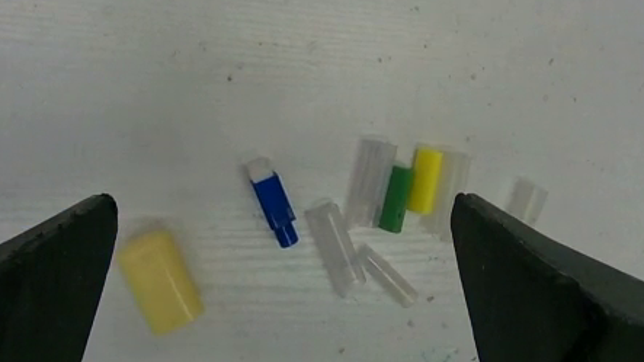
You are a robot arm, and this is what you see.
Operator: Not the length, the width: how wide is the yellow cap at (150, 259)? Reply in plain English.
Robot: The physical width of the yellow cap at (150, 259) comes out to 2 cm.
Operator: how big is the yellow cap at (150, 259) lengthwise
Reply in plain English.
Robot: Taking its longest dimension, the yellow cap at (150, 259) measures about 4 cm.
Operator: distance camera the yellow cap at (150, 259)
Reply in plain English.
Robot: The camera's distance to the yellow cap at (150, 259) comes out to 23 cm.
